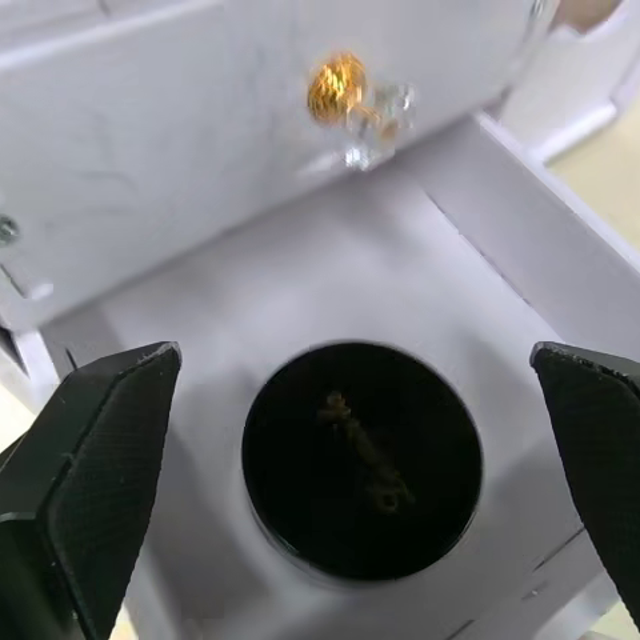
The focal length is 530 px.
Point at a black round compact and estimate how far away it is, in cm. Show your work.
Position in the image: (364, 463)
Edge pixels: (362, 343), (362, 579)
Size in the image = 579 − 343 = 236 px
True size ≈ 4.6 cm
Distance = focal length × true size / size in the image = 530 × 4.6 / 236 = 10.3 cm
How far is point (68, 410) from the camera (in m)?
0.068
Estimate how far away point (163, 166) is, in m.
0.095
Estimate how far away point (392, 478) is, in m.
0.101
